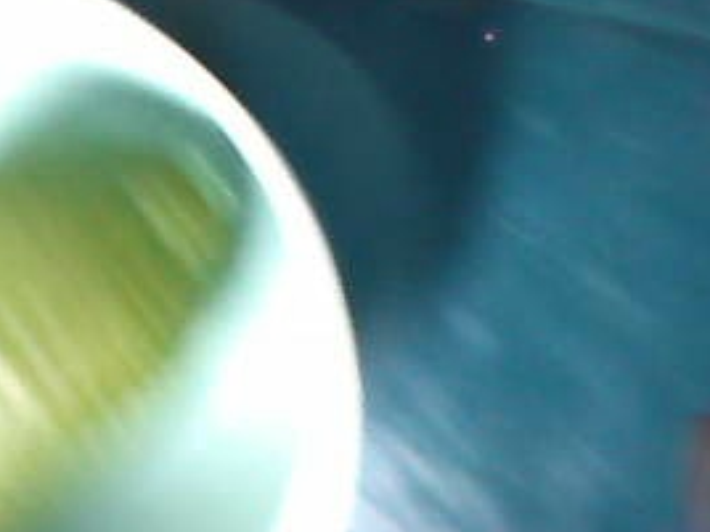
Q1. From where this photo was taken, how far away is point (454, 160)?
A1. Its depth is about 20.2 centimetres.

Q2. In this photo, does point (459, 459) lie less than 44 centimetres from the point the shot was taken from? Yes or no?
A2. Yes.

Q3. Distance from point (520, 266) to point (605, 310)?
A3. About 1.6 centimetres, straight-line.

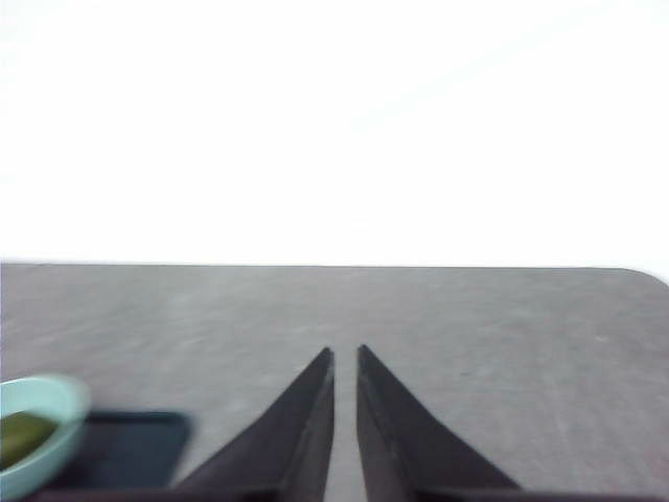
Q4. From where this photo was taken, how far away is point (200, 32)?
A4. Its depth is about 67.1 centimetres.

Q5. In this photo, does point (568, 382) lie less than 110 centimetres from the point the shot was taken from? Yes or no?
A5. Yes.

Q6. Distance from point (568, 382) to point (466, 435)?
A6. About 16.1 centimetres, straight-line.

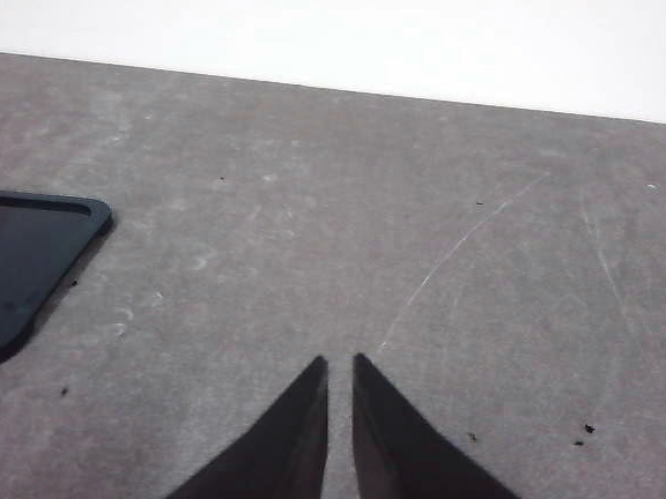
Q7. From where this photo was taken, how far away is point (0, 371)?
A7. Its depth is about 25.7 centimetres.

Q8. In this photo, does point (79, 447) lie less than 50 centimetres from the point the shot was taken from? Yes or no?
A8. Yes.

Q9. Distance from point (0, 371) to point (599, 394)?
A9. About 31.1 centimetres, straight-line.

